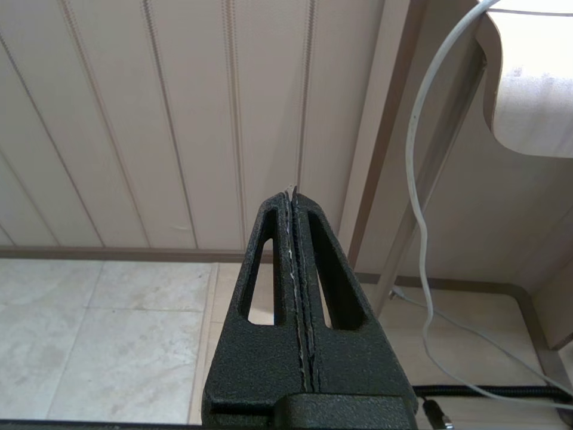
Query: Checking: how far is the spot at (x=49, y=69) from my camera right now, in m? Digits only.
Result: 0.62
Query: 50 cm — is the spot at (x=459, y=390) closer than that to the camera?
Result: no
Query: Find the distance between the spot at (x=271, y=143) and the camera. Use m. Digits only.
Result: 0.75
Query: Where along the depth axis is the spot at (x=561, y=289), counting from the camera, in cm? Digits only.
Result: 86
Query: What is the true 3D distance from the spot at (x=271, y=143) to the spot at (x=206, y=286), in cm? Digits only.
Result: 41
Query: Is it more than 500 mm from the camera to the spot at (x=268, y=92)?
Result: yes
